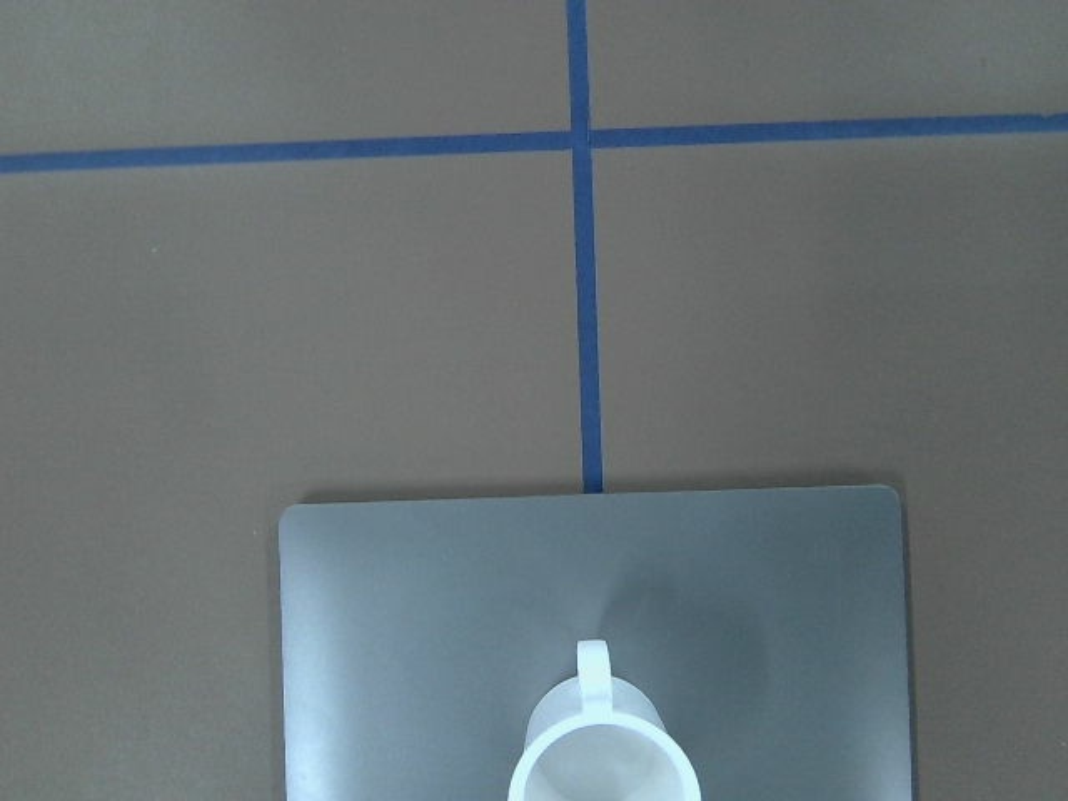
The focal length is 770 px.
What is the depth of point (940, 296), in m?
0.390
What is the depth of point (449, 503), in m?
0.387
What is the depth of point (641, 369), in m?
0.394
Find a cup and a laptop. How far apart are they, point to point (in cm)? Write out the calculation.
Cup: at (601, 760), depth ≈ 35.3 cm
Laptop: at (419, 634), depth ≈ 38.5 cm
Difference in the image plane ≈ 10.0 cm
Depth difference = 38.5 - 35.3 = 3.2 cm
Straight-line distance = sqrt(difference in the image plane^2 + depth difference^2) = sqrt(10.0^2 + 3.2^2) = 10.5 cm
